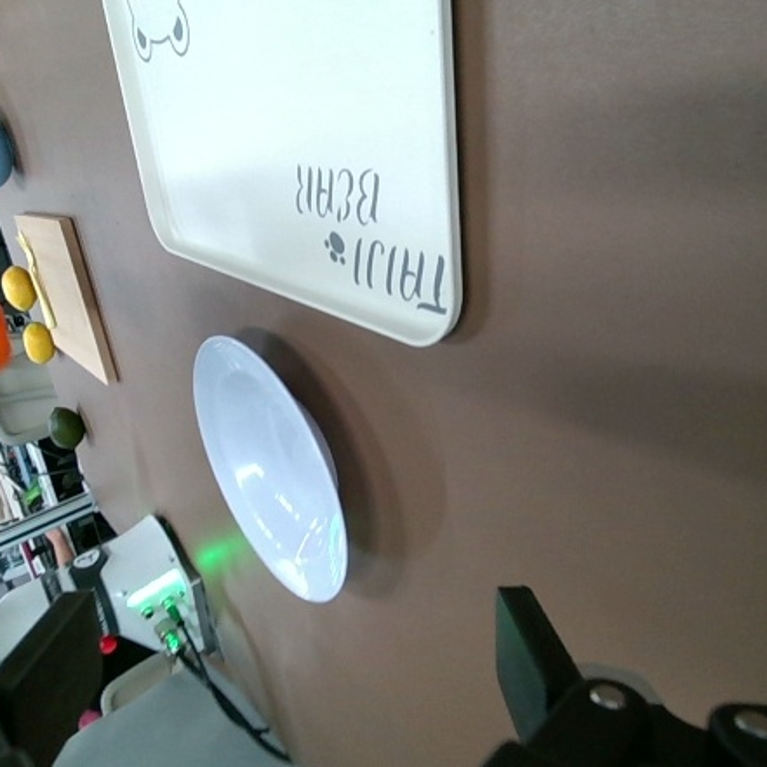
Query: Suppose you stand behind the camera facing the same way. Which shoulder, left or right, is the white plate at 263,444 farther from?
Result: right
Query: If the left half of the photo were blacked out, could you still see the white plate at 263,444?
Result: no
